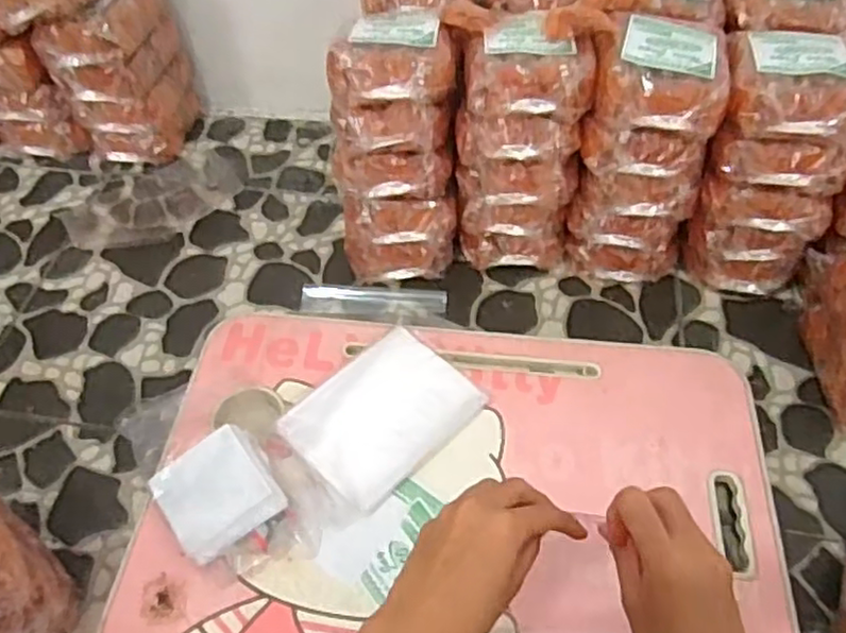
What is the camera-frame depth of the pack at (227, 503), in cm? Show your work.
Edges: (170, 527), (264, 459)
Actual span parallel to the image plane ≈ 10.9 cm
Apparent span = √((264 - 170)² + (527 - 459)²) = 116 px
Focal length ≈ 710 px
Depth = focal length × actual span / apparent span = 710 × 10.9 / 116 = 66.7 cm
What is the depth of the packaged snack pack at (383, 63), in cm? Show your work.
Edges: (326, 57), (456, 57)
Actual span parallel to the image plane ≈ 14.0 cm
Apparent span = 456 - 326 = 130 px
Depth = focal length × actual span / apparent span = 710 × 14.0 / 130 = 76.5 cm
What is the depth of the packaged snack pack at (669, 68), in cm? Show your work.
Edges: (596, 76), (729, 76)
Actual span parallel to the image plane ≈ 13.9 cm
Apparent span = 729 - 596 = 133 px
Depth = focal length × actual span / apparent span = 710 × 13.9 / 133 = 74.2 cm
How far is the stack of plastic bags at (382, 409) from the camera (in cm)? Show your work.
Edges: (317, 475), (447, 361)
Actual span parallel to the image plane ≈ 17.7 cm
Apparent span = √((447 - 317)² + (475 - 361)²) = 173 px
Depth = focal length × actual span / apparent span = 710 × 17.7 / 173 = 72.6 cm
